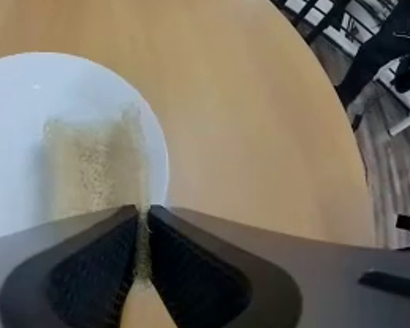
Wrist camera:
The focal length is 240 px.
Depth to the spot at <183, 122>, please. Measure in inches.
7.4 inches
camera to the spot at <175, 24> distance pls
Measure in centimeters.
23.2 centimeters
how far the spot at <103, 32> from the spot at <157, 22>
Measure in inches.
2.6 inches
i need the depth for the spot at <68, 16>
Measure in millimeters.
168 millimeters
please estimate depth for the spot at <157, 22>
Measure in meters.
0.220 meters
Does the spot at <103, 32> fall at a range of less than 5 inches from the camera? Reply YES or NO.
NO
